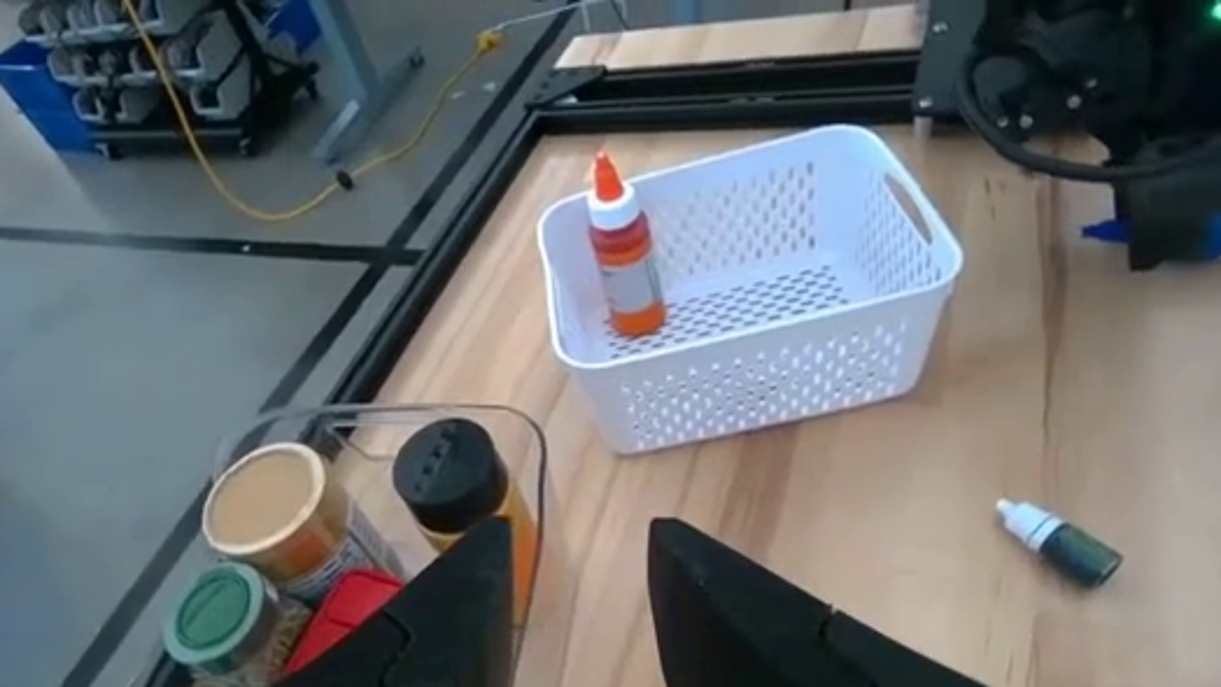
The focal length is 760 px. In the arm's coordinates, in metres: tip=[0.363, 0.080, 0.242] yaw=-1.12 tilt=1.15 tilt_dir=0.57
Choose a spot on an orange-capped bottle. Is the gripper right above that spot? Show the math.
Orange-capped bottle: pixel (616, 217)
Where the gripper would land: below the picture
Gap right in the picture ≈ 0.009 m
Gap up in the picture ≈ 0.313 m
Picture right, in the arm's axes = (cos(yaw), sin(yaw)) = (cos(-1.12), sin(-1.12)) = (0.436, -0.900)
Picture up, in the arm's axes = (-sin(yaw), cos(yaw)) = (0.900, 0.436)
Move = gap right · picture right + gap up · picture up = 0.009 · (0.436, -0.900) + 0.313 · (0.900, 0.436) = (0.286, 0.128) m
New position = tip + move = (0.363, 0.080) + (0.286, 0.128) = (0.649, 0.208) m
Distance to move = √(0.286² + 0.128²) = 0.313 m
Lined up (within 0.02 m)? 0.313 ≥ 0.02, so no
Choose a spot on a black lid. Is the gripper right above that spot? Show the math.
Black lid: pixel (450, 478)
Where the gripper would land: below the picture
Gap right in the picture ≈ -0.072 m
Gap up in the picture ≈ 0.135 m
Picture right, in the arm's axes = (cos(yaw), sin(yaw)) = (cos(-1.12), sin(-1.12)) = (0.436, -0.900)
Picture up, in the arm's axes = (-sin(yaw), cos(yaw)) = (0.900, 0.436)
Move = gap right · picture right + gap up · picture up = -0.072 · (0.436, -0.900) + 0.135 · (0.900, 0.436) = (0.090, 0.124) m
New position = tip + move = (0.363, 0.080) + (0.090, 0.124) = (0.453, 0.204) m
Distance to move = √(0.090² + 0.124²) = 0.153 m
Lined up (within 0.02 m)? 0.153 ≥ 0.02, so no
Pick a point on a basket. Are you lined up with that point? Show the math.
Basket: pixel (807, 252)
Where the gripper would land: below the picture
Gap right in the picture ≈ 0.120 m
Gap up in the picture ≈ 0.344 m
Picture right, in the arm's axes = (cos(yaw), sin(yaw)) = (cos(-1.12), sin(-1.12)) = (0.436, -0.900)
Picture up, in the arm's axes = (-sin(yaw), cos(yaw)) = (0.900, 0.436)
Move = gap right · picture right + gap up · picture up = 0.120 · (0.436, -0.900) + 0.344 · (0.900, 0.436) = (0.362, 0.042) m
New position = tip + move = (0.363, 0.080) + (0.362, 0.042) = (0.725, 0.122) m
Distance to move = √(0.362² + 0.042²) = 0.364 m
Lined up (within 0.02 m)? 0.364 ≥ 0.02, so no
